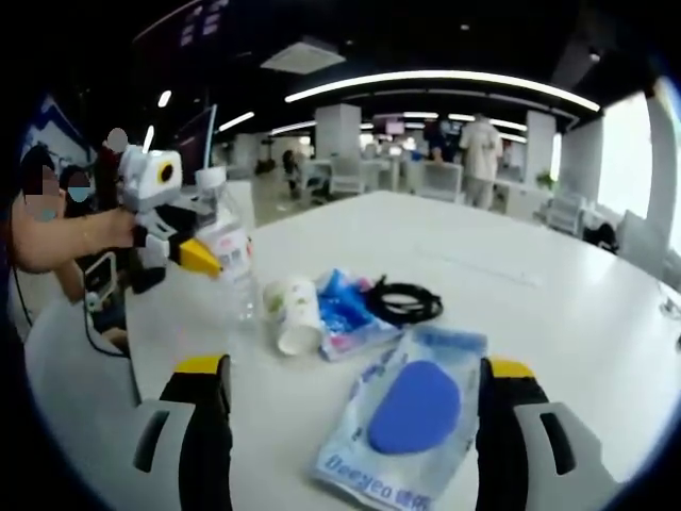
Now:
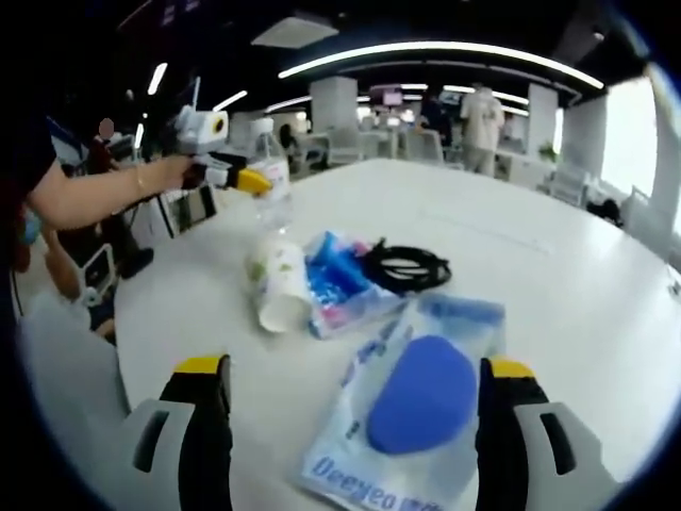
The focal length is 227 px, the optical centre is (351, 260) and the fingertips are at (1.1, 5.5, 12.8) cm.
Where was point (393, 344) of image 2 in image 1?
[391, 367]
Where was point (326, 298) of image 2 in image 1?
[334, 327]
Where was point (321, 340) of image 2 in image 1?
[330, 362]
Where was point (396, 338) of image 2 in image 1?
[393, 362]
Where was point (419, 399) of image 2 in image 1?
[412, 411]
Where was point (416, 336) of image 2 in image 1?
[410, 361]
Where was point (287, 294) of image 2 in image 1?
[303, 325]
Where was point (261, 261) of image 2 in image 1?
[279, 294]
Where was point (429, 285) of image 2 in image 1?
[423, 318]
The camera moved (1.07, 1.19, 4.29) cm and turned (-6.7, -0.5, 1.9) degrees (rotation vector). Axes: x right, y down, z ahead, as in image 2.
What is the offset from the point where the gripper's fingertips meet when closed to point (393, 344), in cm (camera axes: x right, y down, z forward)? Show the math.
Same point in image 1: (391, 367)
Lens distortion: small
Without the rotation = (391, 367) rotated by (6.7, 0.5, -1.9) degrees = (394, 335)
Disparity in y = 335 - 344 = -9 px, too small to triangulate
Estimated depth ≈ 19.3 cm
Right of the camera ≈ 3.8 cm
Down from the camera ≈ 7.6 cm
From the fingertips = (right, down, depth) - fingertips = (3.8, 7.6, 19.3) - (1.1, 5.5, 12.8) = (2.7, 2.1, 6.5) cm
If I closed now, would that point be between the fingertips? no
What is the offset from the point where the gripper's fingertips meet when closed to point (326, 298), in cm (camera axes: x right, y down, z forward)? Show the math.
Same point in image 1: (334, 327)
Lens distortion: small
Without the rotation = (334, 327) rotated by (6.7, 0.5, -1.9) degrees = (338, 299)
Disparity in x = 338 - 326 = 12 px
Pixels from centre = 338 - 351 = -13 px
Depth = (focal length * move right - pixels from centre * move ahead) / disparity = (227 * 1.07 - (-13) * 4.29) / 12 = (242.89 - (-55.77)) / 12 = 298.66 / 12 = 24.9 cm
Right of the camera = (x - centre x) * depth / focal length = (326 - 351) * 24.9 / 227 = -2.7 cm
Down from the camera = (y - centre y) * depth / focal length = (298 - 260) * 24.9 / 227 = 4.2 cm
From the fingertips = (right, down, depth) - fingertips = (-2.7, 4.2, 24.9) - (1.1, 5.5, 12.8) = (-3.8, -1.3, 12.1) cm
If I closed now, would that point be between the fingertips? no
